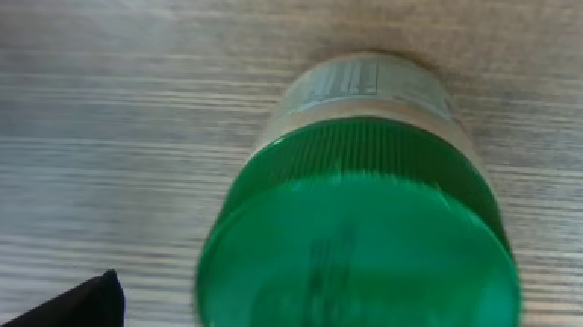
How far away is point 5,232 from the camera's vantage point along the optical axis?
0.721ft

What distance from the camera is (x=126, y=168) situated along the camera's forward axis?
196 mm

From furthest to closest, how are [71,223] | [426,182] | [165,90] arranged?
[71,223] > [165,90] > [426,182]

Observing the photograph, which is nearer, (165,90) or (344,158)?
(344,158)

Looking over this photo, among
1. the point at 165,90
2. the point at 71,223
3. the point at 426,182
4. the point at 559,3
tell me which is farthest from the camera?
the point at 71,223

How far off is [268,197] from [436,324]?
39 mm

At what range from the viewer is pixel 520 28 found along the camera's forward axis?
0.145 m

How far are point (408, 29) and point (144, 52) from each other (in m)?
0.089

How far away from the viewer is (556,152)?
162 mm

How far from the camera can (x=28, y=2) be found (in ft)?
0.563

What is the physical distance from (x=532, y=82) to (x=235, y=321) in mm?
119

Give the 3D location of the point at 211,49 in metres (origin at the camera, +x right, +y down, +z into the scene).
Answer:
(-0.026, -0.039, 0.167)

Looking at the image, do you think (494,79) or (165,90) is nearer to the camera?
(494,79)

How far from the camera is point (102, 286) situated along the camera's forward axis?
96 millimetres

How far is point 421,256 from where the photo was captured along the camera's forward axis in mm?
88

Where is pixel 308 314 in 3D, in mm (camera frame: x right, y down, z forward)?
(4, 28, 95)

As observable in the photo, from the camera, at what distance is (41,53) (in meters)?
0.180

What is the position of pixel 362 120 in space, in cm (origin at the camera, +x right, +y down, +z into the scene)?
(1.6, -1.0, 10.6)

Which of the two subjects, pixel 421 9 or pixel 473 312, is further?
pixel 421 9

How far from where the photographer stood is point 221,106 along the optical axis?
177mm

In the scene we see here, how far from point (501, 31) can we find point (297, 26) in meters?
0.066

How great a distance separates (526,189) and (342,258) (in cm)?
11.1

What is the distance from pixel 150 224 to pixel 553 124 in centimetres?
15.7
